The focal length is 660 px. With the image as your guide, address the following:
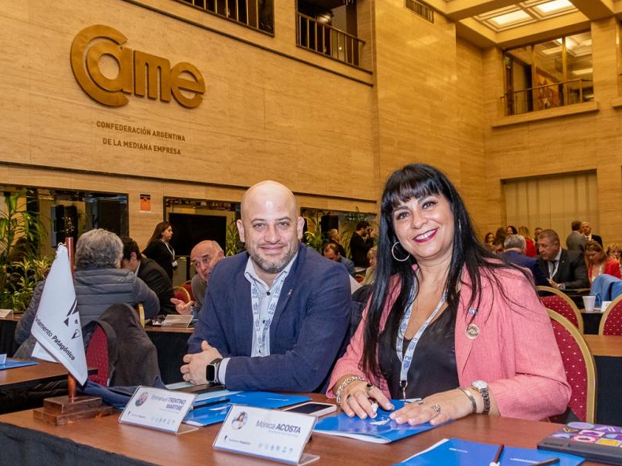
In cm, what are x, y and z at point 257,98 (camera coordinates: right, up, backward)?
(-89, 226, -1113)

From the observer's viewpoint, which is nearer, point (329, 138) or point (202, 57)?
point (202, 57)

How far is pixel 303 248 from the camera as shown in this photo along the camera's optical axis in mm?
2701

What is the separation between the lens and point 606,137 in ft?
50.3

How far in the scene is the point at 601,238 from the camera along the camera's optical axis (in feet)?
49.3

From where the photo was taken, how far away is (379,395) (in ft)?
5.57

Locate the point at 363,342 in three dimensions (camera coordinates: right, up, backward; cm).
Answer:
(18, -37, -222)

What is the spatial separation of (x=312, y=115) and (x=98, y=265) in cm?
870

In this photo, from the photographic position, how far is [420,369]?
2.03 m

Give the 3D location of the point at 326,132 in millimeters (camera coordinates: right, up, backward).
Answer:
(290, 1893, -12484)

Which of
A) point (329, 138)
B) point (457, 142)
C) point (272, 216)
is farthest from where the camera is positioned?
point (457, 142)

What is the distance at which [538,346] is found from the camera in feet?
6.07

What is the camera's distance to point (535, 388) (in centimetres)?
179

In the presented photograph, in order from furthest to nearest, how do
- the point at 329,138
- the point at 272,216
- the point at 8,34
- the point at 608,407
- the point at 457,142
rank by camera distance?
the point at 457,142, the point at 329,138, the point at 8,34, the point at 608,407, the point at 272,216

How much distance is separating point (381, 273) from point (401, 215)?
0.24 metres

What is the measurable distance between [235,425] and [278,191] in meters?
1.29

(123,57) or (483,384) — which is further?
(123,57)

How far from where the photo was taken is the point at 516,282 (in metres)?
1.97

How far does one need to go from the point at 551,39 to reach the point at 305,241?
9.71 meters

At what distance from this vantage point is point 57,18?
27.7 ft

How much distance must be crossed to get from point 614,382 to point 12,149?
281 inches

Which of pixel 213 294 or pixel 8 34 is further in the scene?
pixel 8 34

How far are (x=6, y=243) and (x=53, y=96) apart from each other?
2.54m
